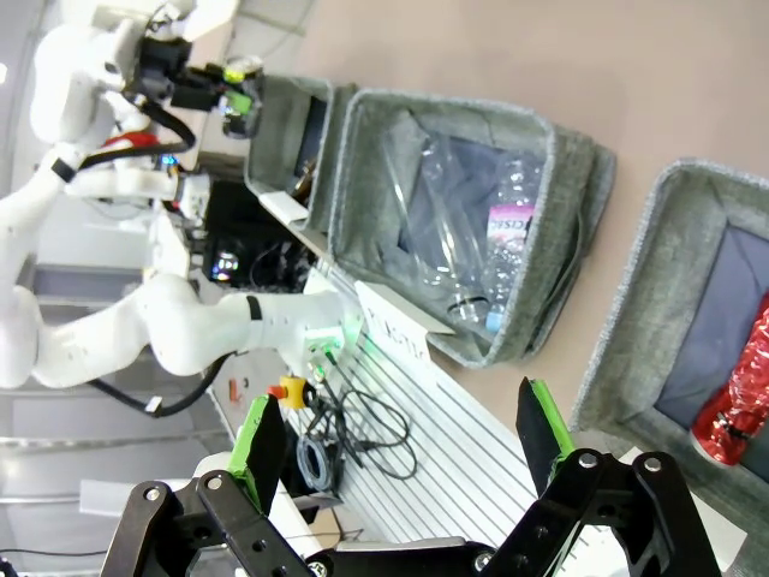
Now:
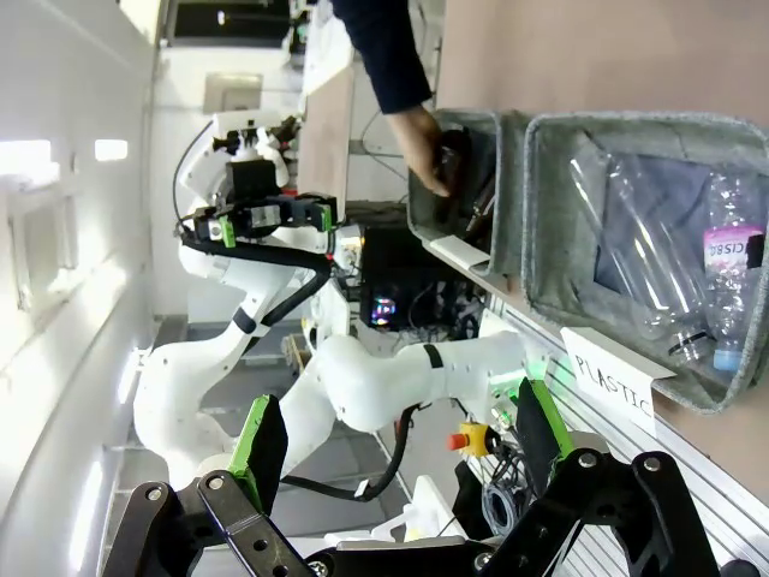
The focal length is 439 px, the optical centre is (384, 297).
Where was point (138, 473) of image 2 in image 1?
out of view
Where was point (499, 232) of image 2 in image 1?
[318, 192]
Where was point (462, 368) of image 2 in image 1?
[280, 321]
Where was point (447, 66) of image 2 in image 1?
[312, 35]
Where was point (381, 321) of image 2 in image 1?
[222, 276]
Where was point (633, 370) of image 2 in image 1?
[415, 324]
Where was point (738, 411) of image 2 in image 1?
[516, 374]
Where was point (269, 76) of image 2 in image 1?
hidden
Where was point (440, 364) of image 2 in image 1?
[259, 316]
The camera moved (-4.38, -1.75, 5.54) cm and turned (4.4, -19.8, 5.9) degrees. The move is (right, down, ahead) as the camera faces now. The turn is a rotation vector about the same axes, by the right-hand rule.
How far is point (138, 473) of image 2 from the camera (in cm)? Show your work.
Match in image 1: out of view, so can't triangulate
Depth by eye ≈ 332.4 cm
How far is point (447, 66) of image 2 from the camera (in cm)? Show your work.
Match in image 1: (312, 35)
Lens distortion: too large to triangulate
Depth by eye ≈ 80.5 cm
